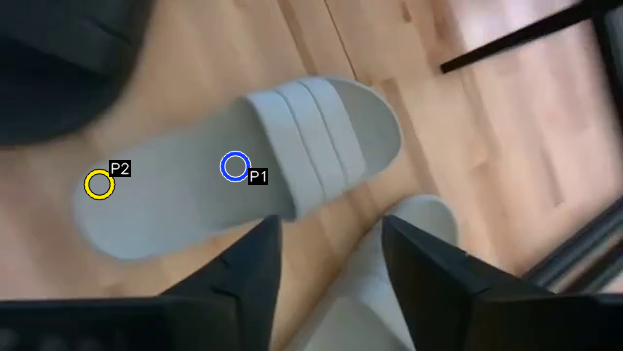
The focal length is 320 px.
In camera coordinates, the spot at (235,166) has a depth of 25 centimeters.
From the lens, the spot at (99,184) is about 23 centimeters away.
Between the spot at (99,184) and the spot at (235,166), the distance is 10 centimeters.
